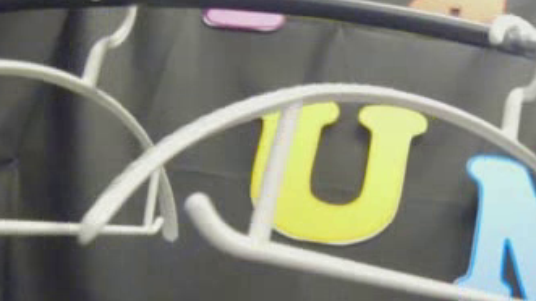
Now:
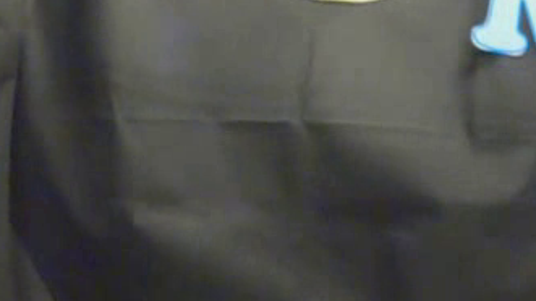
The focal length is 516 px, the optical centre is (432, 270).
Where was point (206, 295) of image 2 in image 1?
out of view
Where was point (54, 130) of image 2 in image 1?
out of view
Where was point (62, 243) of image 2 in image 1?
out of view
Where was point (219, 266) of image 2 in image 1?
out of view
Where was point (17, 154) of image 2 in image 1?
out of view
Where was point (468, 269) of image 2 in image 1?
out of view
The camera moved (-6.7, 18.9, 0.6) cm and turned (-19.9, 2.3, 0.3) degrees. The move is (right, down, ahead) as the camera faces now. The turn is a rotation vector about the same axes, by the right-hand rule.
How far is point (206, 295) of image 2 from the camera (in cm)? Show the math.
Same point in image 1: out of view, so can't triangulate
Estimated depth ≈ 93.4 cm
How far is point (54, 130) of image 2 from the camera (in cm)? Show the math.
Same point in image 1: out of view, so can't triangulate
Estimated depth ≈ 73.8 cm
